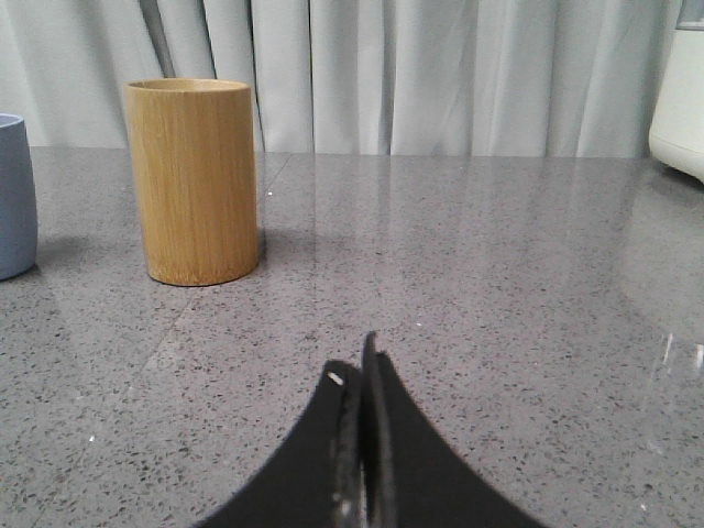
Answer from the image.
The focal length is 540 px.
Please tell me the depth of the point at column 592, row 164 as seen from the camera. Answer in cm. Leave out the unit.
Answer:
71
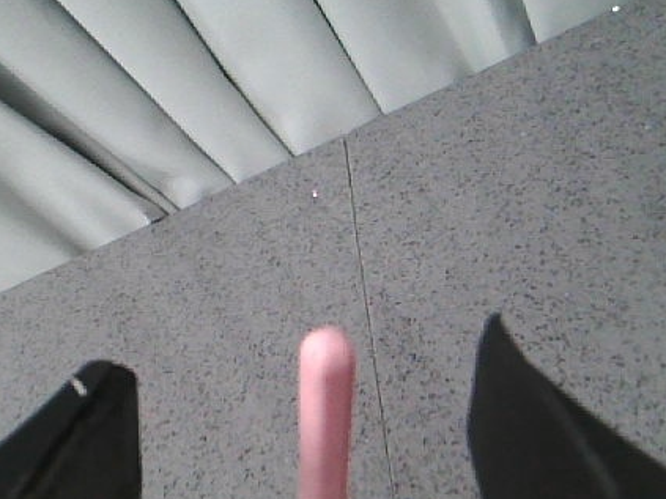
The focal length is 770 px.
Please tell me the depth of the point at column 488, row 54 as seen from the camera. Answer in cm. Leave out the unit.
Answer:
51
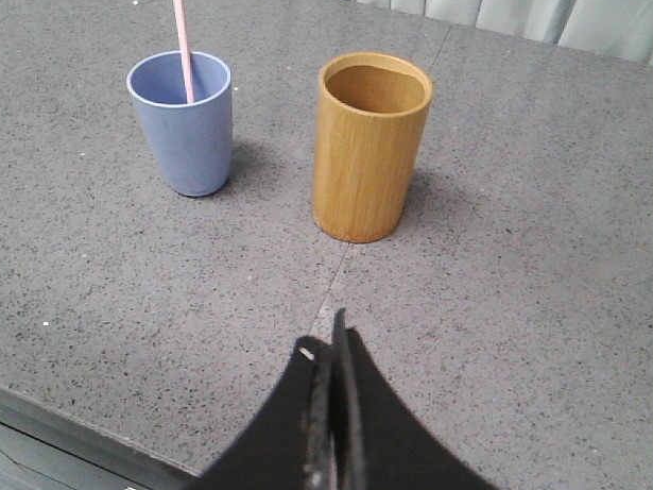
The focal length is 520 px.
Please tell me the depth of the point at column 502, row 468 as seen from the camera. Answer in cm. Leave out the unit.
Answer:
33
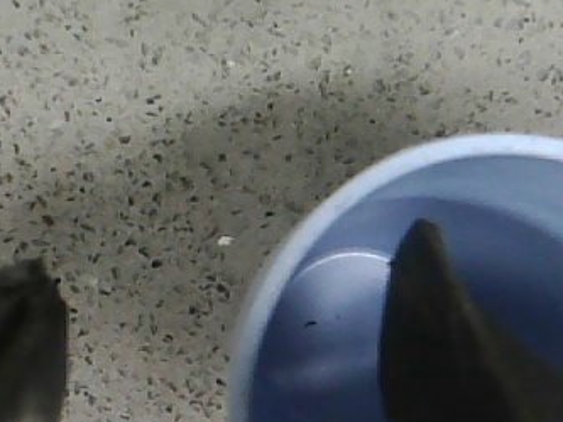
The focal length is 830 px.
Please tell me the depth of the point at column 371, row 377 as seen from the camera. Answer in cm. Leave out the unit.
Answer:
22
